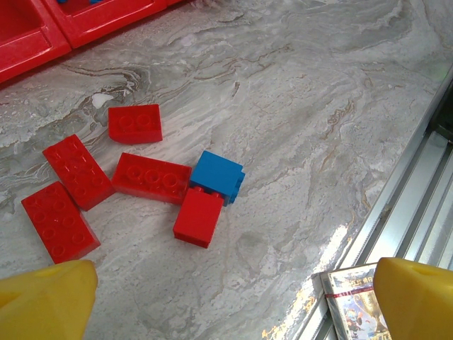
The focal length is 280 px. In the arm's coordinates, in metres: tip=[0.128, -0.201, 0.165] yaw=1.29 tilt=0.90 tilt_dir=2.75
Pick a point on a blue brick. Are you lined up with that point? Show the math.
Blue brick: pixel (216, 173)
Going straight down, the gripper lands at: (209, 291)
Error right in the image ≈ 0.002 m
Error up in the image ≈ 0.094 m
Image right, in the arm's axes = (cos(yaw), sin(yaw)) = (cos(1.29), sin(1.29)) = (0.277, 0.961)
Image up, in the arm's axes = (-sin(yaw), cos(yaw)) = (-0.961, 0.277)
Move = error right × image right + error up × image up = 0.002 × (0.277, 0.961) + 0.094 × (-0.961, 0.277) = (-0.090, 0.028) m
New position = tip + move = (0.128, -0.201) + (-0.090, 0.028) = (0.038, -0.173) m
Length of the move = √((-0.090)² + 0.028²) = 0.094 m
Lined up (within 0.02 m)? 0.094 ≥ 0.02, so no
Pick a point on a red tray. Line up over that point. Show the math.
Red tray: pixel (32, 39)
Going straight down, the gripper lands at: (209, 291)
Error right in the image ≈ -0.180 m
Error up in the image ≈ 0.219 m
Image right, in the arm's axes = (cos(yaw), sin(yaw)) = (cos(1.29), sin(1.29)) = (0.277, 0.961)
Image up, in the arm's axes = (-sin(yaw), cos(yaw)) = (-0.961, 0.277)
Move = error right × image right + error up × image up = -0.180 × (0.277, 0.961) + 0.219 × (-0.961, 0.277) = (-0.260, -0.112) m
New position = tip + move = (0.128, -0.201) + (-0.260, -0.112) = (-0.132, -0.313) m
Length of the move = √((-0.260)² + (-0.112)²) = 0.283 m
Lined up before the move (within 0.02 m)? 0.283 ≥ 0.02, so no
